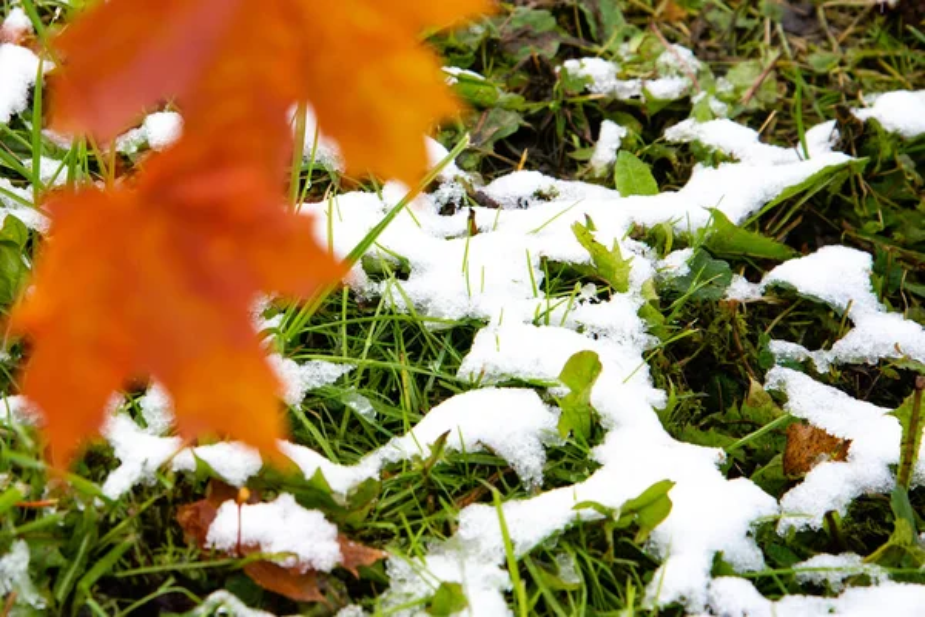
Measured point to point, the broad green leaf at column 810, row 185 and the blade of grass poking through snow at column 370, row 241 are 21.3 cm apart.
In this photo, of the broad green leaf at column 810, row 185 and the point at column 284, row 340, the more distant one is the broad green leaf at column 810, row 185.
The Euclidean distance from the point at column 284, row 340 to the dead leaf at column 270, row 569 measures 8.9 cm.
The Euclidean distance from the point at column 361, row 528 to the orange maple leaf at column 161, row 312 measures 13.4 cm.
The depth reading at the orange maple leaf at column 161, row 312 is 31.9 cm.
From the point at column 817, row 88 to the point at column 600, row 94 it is 11.1 cm.
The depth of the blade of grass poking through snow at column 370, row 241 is 45.8 cm.
